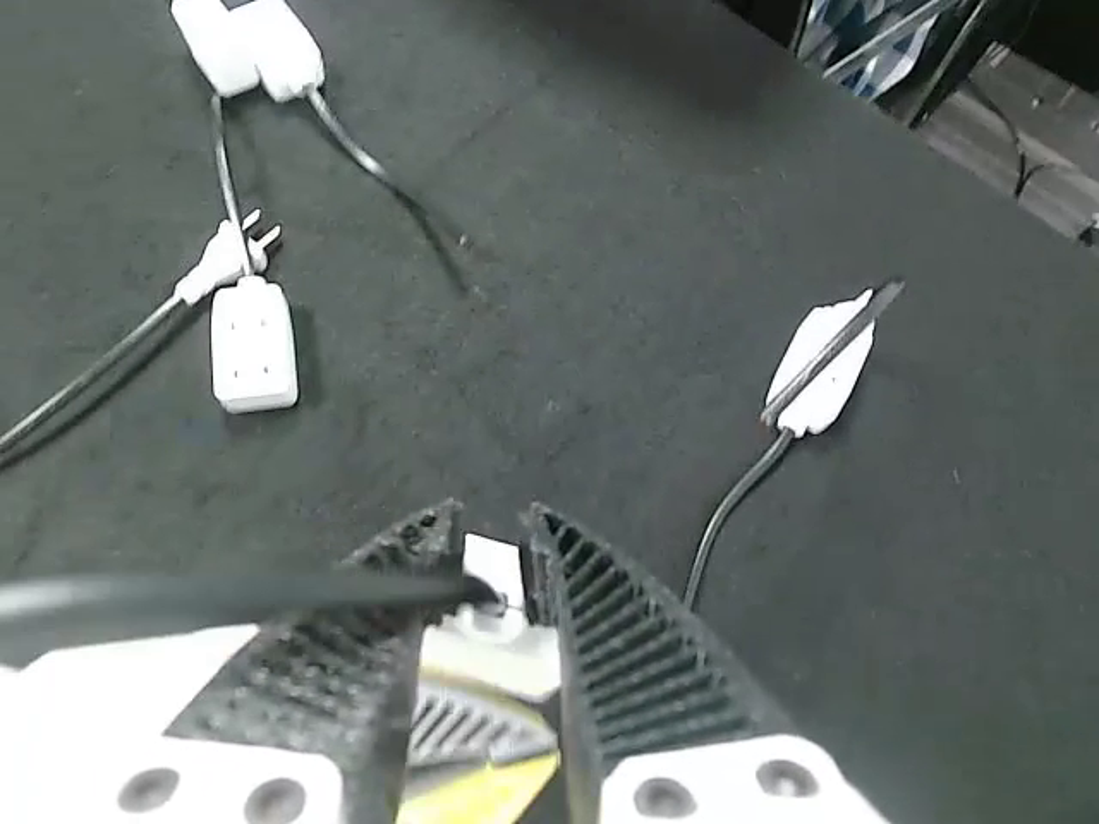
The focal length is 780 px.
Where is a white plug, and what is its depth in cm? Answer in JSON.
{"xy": [253, 361], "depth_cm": 31.9}
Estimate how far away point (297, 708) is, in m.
0.083
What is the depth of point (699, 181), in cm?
39.3
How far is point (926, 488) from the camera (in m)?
0.336
